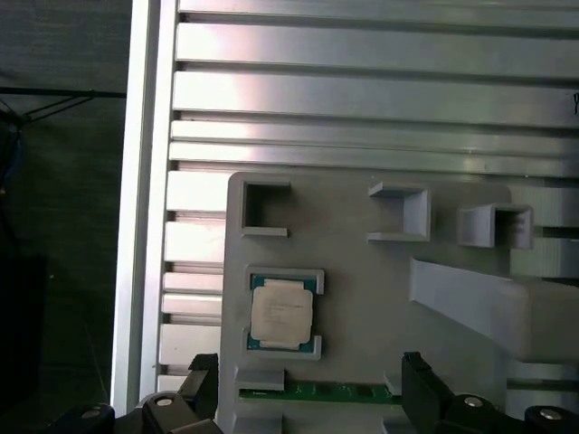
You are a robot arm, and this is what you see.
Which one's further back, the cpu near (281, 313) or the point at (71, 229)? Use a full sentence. For the cpu near (281, 313) versus the point at (71, 229), the deeper object is the point at (71, 229).
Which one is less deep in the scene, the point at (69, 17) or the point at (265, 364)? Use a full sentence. Of the point at (69, 17) and the point at (265, 364), nearest the camera position is the point at (265, 364).
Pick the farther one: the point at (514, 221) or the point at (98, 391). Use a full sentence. Between the point at (514, 221) and the point at (98, 391), the object deeper in the scene is the point at (98, 391).
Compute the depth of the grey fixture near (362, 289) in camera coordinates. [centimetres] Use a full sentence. The grey fixture near (362, 289) lies at roughly 27.2 cm from the camera.
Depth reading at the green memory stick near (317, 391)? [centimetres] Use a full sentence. From the viewpoint of this photo, the green memory stick near (317, 391) is 25.5 cm away.
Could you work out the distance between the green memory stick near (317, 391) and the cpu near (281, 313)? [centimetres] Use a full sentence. The direct distance between the green memory stick near (317, 391) and the cpu near (281, 313) works out to 6.2 cm.
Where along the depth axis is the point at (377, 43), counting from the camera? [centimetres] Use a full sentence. The point at (377, 43) has a depth from the camera of 28.5 cm.
